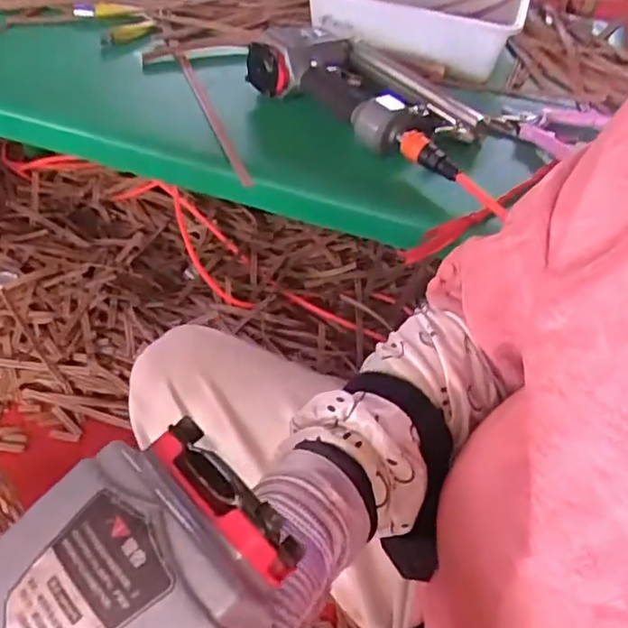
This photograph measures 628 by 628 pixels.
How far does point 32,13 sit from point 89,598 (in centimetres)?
88.5

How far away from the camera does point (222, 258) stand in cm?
123.0

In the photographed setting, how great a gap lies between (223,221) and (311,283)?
0.233m

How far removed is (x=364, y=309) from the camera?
1132mm

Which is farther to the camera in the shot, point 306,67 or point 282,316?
point 282,316

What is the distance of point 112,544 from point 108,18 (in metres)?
0.798

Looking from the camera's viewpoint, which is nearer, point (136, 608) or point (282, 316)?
point (136, 608)

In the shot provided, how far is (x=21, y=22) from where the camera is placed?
0.821 metres

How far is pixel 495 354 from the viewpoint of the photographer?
0.330 meters

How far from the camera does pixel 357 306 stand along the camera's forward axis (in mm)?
1142

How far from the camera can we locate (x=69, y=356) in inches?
40.36

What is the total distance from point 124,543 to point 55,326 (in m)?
0.986

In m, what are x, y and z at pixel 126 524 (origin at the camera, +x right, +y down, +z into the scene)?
(-0.046, 0.052, 0.153)

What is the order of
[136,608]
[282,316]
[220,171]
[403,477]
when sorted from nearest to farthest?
[136,608] → [403,477] → [220,171] → [282,316]

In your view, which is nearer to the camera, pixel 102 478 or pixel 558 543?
pixel 102 478

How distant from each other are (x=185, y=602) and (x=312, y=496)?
0.132 m

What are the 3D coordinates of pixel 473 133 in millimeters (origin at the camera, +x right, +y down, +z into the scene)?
(166, -188, 646)

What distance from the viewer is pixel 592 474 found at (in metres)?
0.207

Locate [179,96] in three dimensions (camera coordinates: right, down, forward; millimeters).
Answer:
(-170, -273, 780)

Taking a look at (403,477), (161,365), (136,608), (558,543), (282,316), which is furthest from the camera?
(282,316)

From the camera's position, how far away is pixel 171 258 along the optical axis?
1.218 metres

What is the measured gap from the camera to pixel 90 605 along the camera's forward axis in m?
0.144

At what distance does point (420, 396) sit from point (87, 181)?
1135mm
